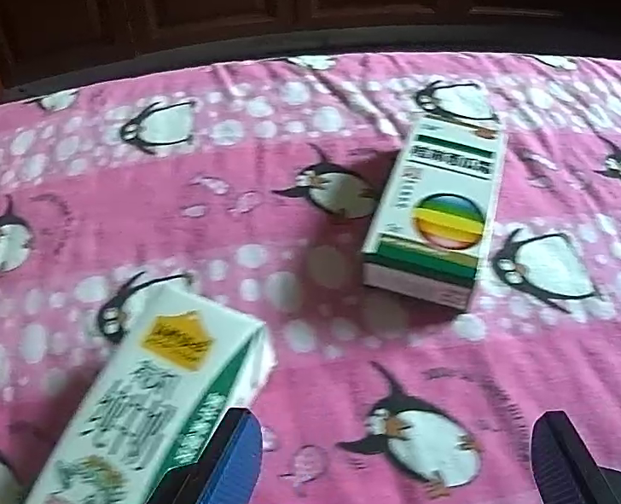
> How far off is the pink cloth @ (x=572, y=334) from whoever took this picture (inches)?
about 9 inches
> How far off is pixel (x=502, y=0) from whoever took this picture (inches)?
about 48 inches
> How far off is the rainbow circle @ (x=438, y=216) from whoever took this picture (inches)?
about 9 inches
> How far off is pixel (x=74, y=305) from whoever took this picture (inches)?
about 10 inches
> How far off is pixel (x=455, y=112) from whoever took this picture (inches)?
about 13 inches
